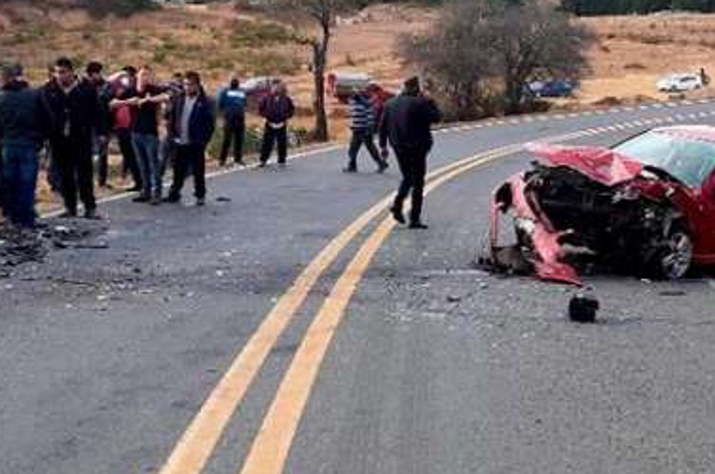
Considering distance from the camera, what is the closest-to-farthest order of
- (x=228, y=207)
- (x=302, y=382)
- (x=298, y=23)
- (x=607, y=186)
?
(x=302, y=382) → (x=607, y=186) → (x=228, y=207) → (x=298, y=23)

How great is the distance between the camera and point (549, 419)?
5822mm

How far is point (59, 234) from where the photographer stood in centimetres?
1160

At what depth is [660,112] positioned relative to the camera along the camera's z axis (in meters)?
45.0

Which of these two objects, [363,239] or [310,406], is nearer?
[310,406]

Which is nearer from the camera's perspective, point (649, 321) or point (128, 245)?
point (649, 321)

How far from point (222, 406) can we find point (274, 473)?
994 millimetres

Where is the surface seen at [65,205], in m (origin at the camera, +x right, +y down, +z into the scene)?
(-3.61, -0.38, 13.47)

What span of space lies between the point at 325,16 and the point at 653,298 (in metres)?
23.1

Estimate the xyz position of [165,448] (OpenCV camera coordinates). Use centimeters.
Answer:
(-89, 98, 511)

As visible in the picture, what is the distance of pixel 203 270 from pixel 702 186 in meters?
4.61

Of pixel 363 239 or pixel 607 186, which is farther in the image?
pixel 363 239

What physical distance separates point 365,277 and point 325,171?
10.5 m

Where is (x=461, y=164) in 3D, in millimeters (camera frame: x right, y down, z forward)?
(2117, -1489, 22622)

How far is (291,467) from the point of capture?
4899 millimetres

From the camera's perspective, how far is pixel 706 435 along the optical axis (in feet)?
18.7

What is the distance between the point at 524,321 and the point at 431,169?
43.5 feet

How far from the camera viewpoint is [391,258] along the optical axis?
34.9 feet

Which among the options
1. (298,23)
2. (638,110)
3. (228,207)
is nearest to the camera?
(228,207)

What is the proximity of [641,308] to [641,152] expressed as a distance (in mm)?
2834

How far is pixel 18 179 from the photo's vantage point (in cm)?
1169

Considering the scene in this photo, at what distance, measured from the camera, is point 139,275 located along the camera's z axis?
947cm

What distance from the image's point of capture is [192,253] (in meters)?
10.7
